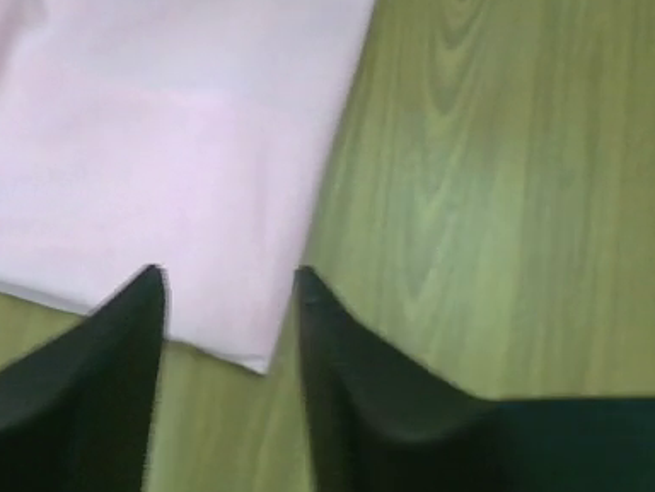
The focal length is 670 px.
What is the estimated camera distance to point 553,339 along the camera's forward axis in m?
0.313

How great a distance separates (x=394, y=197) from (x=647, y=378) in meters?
0.136

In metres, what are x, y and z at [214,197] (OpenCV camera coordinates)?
(-0.053, -0.023, 0.304)

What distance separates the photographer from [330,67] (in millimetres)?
326

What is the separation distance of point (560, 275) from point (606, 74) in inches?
4.33

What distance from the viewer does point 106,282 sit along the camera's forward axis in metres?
0.287

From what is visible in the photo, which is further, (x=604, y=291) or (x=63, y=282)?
(x=604, y=291)

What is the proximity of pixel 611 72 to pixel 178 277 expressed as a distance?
0.240 metres

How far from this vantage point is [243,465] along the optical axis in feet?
0.919

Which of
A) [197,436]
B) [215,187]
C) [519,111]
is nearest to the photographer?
[197,436]

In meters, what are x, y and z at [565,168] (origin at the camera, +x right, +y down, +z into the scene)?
(0.114, -0.038, 0.333)

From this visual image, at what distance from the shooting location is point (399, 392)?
3.22 inches

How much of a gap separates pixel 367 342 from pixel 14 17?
29.1 cm

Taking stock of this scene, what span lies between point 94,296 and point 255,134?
0.105 meters

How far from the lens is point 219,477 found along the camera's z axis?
27.8 centimetres

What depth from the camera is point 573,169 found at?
1.095 ft

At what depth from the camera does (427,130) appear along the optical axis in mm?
328

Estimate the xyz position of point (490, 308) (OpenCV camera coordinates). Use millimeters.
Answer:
(72, 27, 312)

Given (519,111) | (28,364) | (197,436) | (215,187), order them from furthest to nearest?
(519,111), (215,187), (197,436), (28,364)

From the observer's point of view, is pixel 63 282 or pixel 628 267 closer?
pixel 63 282

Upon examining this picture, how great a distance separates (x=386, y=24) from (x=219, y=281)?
15.6cm

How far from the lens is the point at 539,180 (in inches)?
13.00

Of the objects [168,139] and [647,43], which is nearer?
[168,139]
